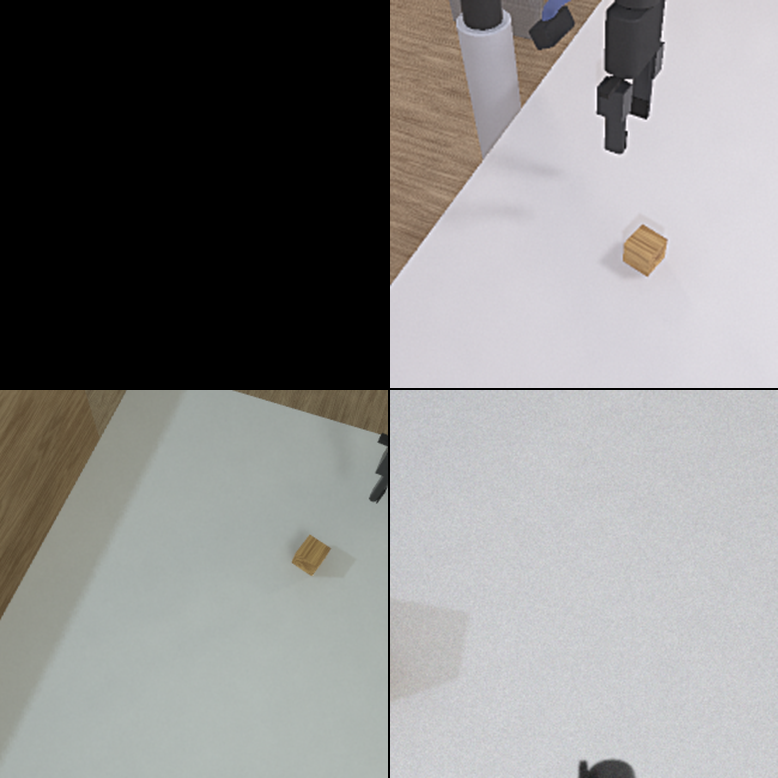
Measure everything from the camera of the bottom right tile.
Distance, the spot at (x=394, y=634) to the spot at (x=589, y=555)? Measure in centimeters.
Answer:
roughly 9.0 cm
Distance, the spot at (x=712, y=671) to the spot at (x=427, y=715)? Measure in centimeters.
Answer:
roughly 13.2 cm
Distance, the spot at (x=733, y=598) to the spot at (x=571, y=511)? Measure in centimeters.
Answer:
roughly 7.8 cm
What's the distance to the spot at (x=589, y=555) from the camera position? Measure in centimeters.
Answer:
The camera is 21.5 cm from the spot at (x=589, y=555).
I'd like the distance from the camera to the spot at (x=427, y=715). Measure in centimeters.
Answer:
Estimated at 24.9 cm.
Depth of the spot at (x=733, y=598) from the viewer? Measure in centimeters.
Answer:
23.0 cm or so.
